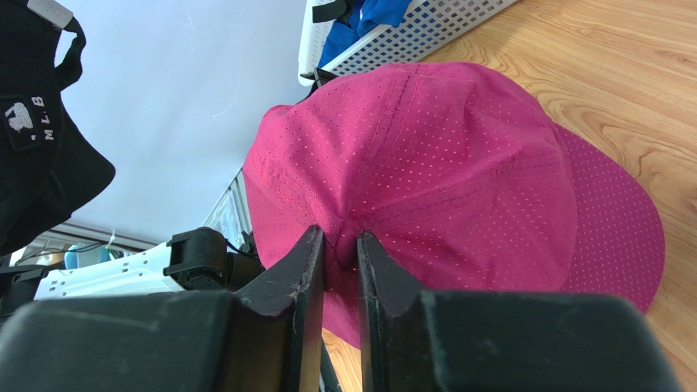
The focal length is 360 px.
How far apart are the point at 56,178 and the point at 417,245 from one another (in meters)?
0.25

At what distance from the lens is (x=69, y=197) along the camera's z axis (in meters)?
0.26

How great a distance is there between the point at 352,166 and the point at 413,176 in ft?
0.09

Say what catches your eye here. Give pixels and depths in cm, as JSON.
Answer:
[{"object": "magenta cap", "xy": [460, 170], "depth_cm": 15.7}]

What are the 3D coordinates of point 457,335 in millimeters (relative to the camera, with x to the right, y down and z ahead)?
(10, 12, 32)

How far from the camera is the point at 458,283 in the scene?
150mm

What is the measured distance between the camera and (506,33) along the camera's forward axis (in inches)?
15.94

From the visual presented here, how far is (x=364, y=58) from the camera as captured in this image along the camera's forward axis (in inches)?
17.97

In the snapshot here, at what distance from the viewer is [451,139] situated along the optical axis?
158 mm

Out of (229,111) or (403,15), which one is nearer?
(403,15)

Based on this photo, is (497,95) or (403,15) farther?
(403,15)

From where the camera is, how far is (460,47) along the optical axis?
45.0 cm

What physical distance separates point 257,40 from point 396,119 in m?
0.59

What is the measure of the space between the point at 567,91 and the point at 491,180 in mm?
242

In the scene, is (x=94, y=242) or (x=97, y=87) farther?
(x=94, y=242)

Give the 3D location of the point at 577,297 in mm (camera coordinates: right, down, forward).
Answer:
(22, 10, 35)

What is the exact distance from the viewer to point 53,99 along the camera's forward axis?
217mm

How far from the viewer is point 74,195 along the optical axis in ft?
0.85
